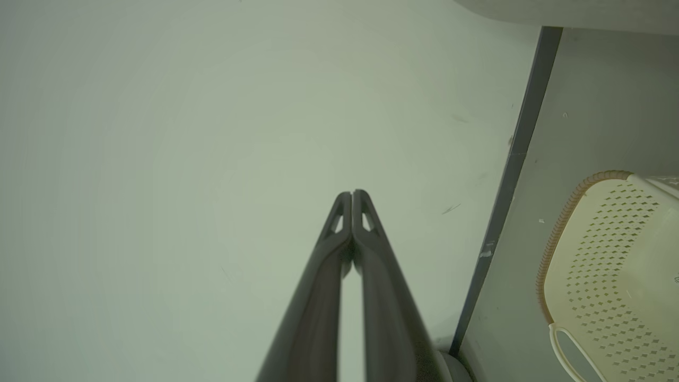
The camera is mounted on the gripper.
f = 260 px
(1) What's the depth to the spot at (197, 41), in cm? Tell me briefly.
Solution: 42.5 cm or so.
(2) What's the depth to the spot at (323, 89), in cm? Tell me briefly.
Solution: 49.4 cm or so.
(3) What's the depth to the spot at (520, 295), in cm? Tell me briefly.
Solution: 70.5 cm or so.
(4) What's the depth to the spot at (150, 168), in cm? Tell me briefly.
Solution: 53.7 cm or so.
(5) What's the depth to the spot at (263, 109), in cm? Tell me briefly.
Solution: 50.3 cm or so.
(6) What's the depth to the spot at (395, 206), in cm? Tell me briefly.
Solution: 67.8 cm or so.
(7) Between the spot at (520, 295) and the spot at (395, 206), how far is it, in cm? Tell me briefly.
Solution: Best guess: 42.6 cm.
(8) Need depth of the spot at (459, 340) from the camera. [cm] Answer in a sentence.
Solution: It's roughly 111.0 cm from the lens.
